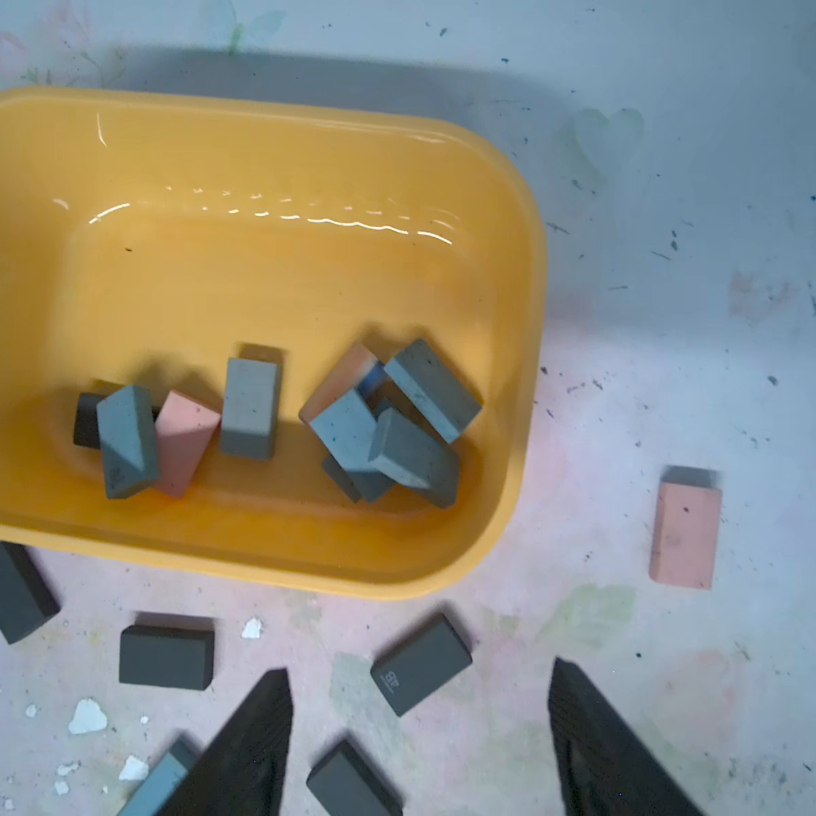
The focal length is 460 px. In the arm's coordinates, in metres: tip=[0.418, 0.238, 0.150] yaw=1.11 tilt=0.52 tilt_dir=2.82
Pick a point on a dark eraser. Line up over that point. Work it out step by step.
Dark eraser: at (5, 576)
Spot straight below the gripper: (424, 582)
Offset right in the picture ≈ -0.217 m
Offset up in the picture ≈ -0.019 m
Picture right, in the arm's axes = (cos(yaw), sin(yaw)) = (cos(1.11), sin(1.11)) = (0.445, 0.896)
Picture up, in the arm's axes = (-sin(yaw), cos(yaw)) = (-0.896, 0.445)
Move = offset right × picture right + offset up × picture up = -0.217 × (0.445, 0.896) + (-0.019) × (-0.896, 0.445) = (-0.080, -0.203) m
New position = tip + move = (0.418, 0.238) + (-0.080, -0.203) = (0.338, 0.035) m
Distance to move = √((-0.080)² + (-0.203)²) = 0.218 m
Lined up before the move (within 0.02 m)? 0.218 ≥ 0.02, so no
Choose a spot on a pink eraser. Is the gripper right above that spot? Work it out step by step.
Pink eraser: at (685, 531)
Spot straight below the gripper: (424, 582)
Offset right in the picture ≈ 0.119 m
Offset up in the picture ≈ 0.010 m
Picture right, in the arm's axes = (cos(yaw), sin(yaw)) = (cos(1.11), sin(1.11)) = (0.445, 0.896)
Picture up, in the arm's axes = (-sin(yaw), cos(yaw)) = (-0.896, 0.445)
Move = offset right × picture right + offset up × picture up = 0.119 × (0.445, 0.896) + 0.010 × (-0.896, 0.445) = (0.044, 0.111) m
New position = tip + move = (0.418, 0.238) + (0.044, 0.111) = (0.462, 0.349) m
Distance to move = √(0.044² + 0.111²) = 0.119 m
Lined up (within 0.02 m)? 0.119 ≥ 0.02, so no
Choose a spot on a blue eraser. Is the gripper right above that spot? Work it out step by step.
Blue eraser: at (128, 440)
Spot straight below the gripper: (424, 582)
Offset right in the picture ≈ -0.136 m
Offset up in the picture ≈ 0.046 m
Picture right, in the arm's axes = (cos(yaw), sin(yaw)) = (cos(1.11), sin(1.11)) = (0.445, 0.896)
Picture up, in the arm's axes = (-sin(yaw), cos(yaw)) = (-0.896, 0.445)
Move = offset right × picture right + offset up × picture up = -0.136 × (0.445, 0.896) + 0.046 × (-0.896, 0.445) = (-0.102, -0.101) m
New position = tip + move = (0.418, 0.238) + (-0.102, -0.101) = (0.316, 0.137) m
Distance to move = √((-0.102)² + (-0.101)²) = 0.144 m
Lined up (within 0.02 m)? 0.144 ≥ 0.02, so no
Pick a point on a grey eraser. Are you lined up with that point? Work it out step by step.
Grey eraser: at (250, 406)
Spot straight below the gripper: (424, 582)
Offset right in the picture ≈ -0.087 m
Offset up in the picture ≈ 0.063 m
Picture right, in the arm's axes = (cos(yaw), sin(yaw)) = (cos(1.11), sin(1.11)) = (0.445, 0.896)
Picture up, in the arm's axes = (-sin(yaw), cos(yaw)) = (-0.896, 0.445)
Move = offset right × picture right + offset up × picture up = -0.087 × (0.445, 0.896) + 0.063 × (-0.896, 0.445) = (-0.095, -0.050) m
New position = tip + move = (0.418, 0.238) + (-0.095, -0.050) = (0.323, 0.188) m
Distance to move = √((-0.095)² + (-0.050)²) = 0.107 m
Lined up (within 0.02 m)? 0.107 ≥ 0.02, so no
